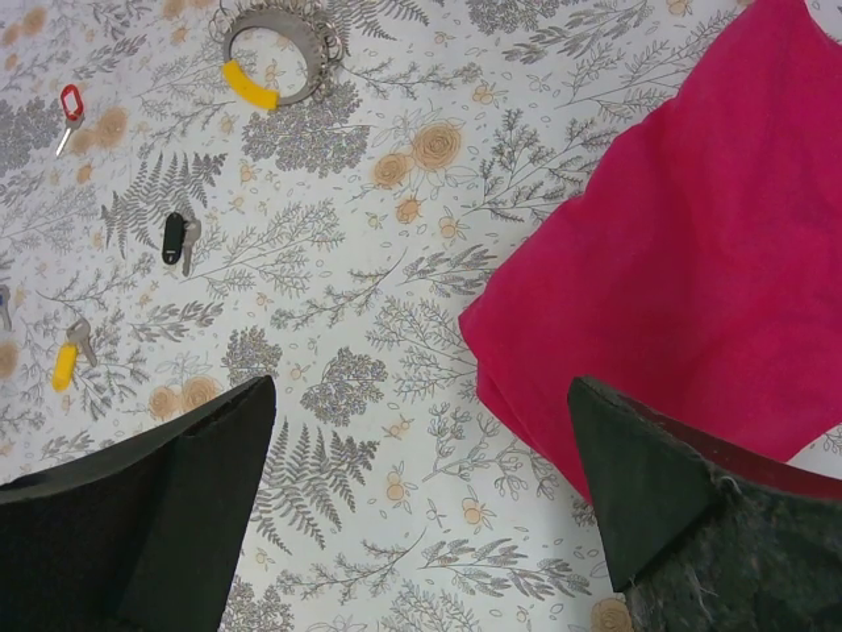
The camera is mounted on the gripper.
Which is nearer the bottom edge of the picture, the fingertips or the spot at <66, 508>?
The spot at <66, 508>
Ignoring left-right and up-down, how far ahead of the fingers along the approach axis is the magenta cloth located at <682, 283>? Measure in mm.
130 mm
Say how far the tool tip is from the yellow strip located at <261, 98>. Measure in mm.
410 mm
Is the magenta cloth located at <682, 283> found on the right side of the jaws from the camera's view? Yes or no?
Yes
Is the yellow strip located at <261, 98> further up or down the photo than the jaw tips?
Up
